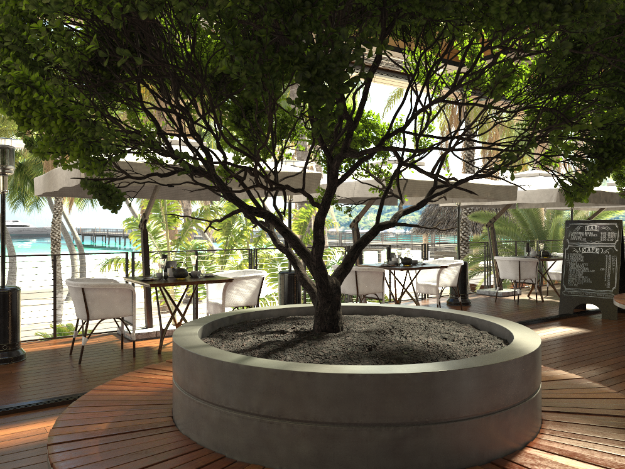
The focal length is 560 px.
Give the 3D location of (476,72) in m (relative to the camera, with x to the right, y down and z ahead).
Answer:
(0.57, -0.56, 1.93)

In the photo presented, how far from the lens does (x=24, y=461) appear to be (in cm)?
314

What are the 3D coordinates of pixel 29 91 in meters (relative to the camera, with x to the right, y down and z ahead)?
(-0.84, -0.42, 1.64)

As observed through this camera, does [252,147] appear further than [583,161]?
Yes

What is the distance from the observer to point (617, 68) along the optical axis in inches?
82.9

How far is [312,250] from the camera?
7.78 ft

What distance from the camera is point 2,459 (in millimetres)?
3167

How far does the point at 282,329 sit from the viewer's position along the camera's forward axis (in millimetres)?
2613

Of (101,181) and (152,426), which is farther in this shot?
(101,181)

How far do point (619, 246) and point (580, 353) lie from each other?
2.92 m

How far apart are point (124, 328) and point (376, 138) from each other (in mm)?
4388

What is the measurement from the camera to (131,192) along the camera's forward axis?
23.2ft

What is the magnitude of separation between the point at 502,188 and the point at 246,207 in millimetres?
5808

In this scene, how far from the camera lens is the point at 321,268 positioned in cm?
242

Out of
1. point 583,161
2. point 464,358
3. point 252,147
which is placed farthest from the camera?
point 252,147

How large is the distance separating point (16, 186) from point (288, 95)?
692 inches

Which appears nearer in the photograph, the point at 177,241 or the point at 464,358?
the point at 464,358

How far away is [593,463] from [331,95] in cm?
151

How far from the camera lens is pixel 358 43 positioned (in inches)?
48.9

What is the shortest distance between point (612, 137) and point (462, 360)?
0.91 meters

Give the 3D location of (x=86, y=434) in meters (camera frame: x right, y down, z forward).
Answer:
(-0.86, 0.76, 2.14)

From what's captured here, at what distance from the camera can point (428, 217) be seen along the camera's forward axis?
98.9 ft

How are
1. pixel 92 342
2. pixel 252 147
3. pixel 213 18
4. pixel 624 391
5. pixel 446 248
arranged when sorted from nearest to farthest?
pixel 213 18 < pixel 252 147 < pixel 624 391 < pixel 92 342 < pixel 446 248
